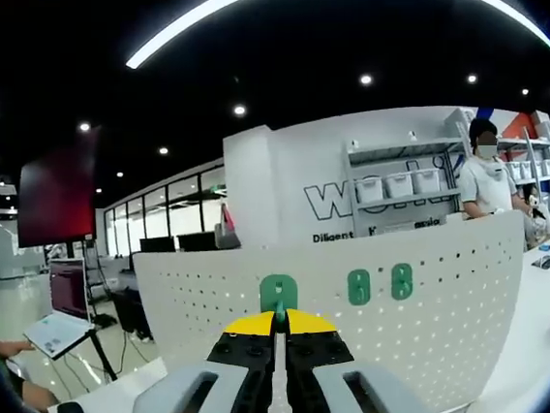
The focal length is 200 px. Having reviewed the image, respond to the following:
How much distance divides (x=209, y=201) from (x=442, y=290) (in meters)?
3.996

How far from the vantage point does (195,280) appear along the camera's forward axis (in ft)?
0.964

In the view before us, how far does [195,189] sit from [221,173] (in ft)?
2.394

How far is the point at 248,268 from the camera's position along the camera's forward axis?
25.9 centimetres

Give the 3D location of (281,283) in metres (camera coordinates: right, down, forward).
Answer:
(0.004, 0.050, 0.127)

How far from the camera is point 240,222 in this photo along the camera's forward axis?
2.766m

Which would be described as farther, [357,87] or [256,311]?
[357,87]

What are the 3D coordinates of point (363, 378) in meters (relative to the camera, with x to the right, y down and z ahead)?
(0.028, 0.055, 0.043)

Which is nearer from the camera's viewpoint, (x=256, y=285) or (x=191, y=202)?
(x=256, y=285)

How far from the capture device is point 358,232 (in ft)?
7.806

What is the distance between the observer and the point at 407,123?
227.0 cm

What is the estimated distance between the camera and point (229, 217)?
2.737 metres

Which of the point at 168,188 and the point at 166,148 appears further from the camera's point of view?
the point at 168,188

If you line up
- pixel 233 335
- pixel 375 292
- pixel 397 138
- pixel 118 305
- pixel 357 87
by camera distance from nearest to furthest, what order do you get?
pixel 233 335 < pixel 375 292 < pixel 118 305 < pixel 397 138 < pixel 357 87

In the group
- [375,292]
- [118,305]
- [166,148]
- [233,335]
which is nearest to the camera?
[233,335]

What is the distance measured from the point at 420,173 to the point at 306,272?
2101 mm

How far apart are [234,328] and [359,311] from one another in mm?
183

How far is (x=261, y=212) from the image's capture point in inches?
104.95

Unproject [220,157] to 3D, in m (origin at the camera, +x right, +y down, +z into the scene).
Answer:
(-1.071, -0.962, 3.843)

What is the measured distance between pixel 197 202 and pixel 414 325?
421.0cm

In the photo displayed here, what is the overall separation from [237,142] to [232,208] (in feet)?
3.179

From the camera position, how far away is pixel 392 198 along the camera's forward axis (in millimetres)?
1851

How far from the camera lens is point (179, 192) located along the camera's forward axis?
420.0 cm
